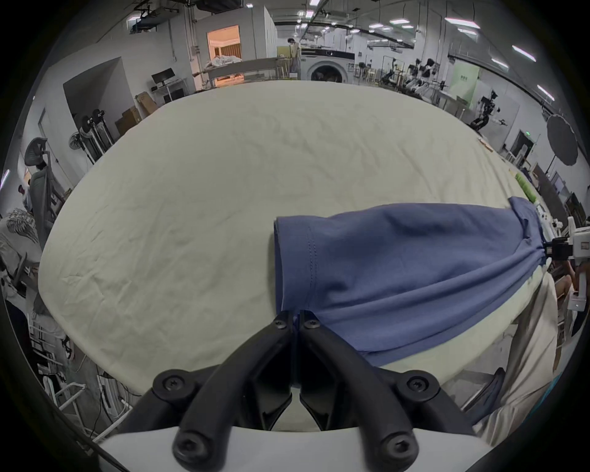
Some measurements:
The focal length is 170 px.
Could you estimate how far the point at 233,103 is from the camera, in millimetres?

~383 millimetres

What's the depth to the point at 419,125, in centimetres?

~34.4 centimetres

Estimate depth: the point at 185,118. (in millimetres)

~356 millimetres

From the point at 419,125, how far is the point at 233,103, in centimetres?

~53.2 centimetres

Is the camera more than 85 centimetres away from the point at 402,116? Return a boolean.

false

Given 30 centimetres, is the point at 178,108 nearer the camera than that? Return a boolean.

false

